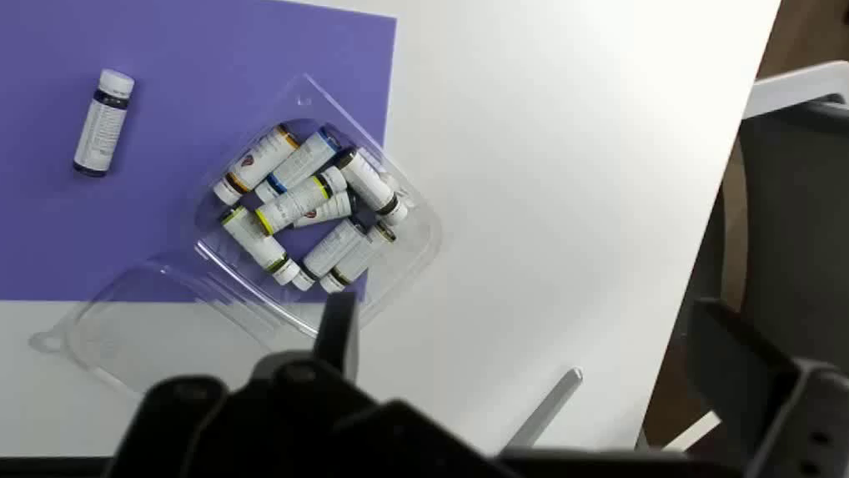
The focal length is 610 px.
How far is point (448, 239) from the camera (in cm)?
59.0
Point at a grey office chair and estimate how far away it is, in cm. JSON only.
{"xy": [832, 220], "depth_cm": 78.7}
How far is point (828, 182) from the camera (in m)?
0.754
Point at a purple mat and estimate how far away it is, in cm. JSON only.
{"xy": [40, 229], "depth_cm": 48.9}
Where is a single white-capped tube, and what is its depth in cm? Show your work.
Position in the image: (102, 131)
Edge pixels: (87, 173), (119, 72)
Size in pixels = √((119 - 87)² + (173 - 72)²) = 106 px
True size ≈ 7.9 cm
Distance = focal length · true size / size in pixels = 610 · 7.9 / 106 = 45.5 cm
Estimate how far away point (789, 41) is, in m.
1.516
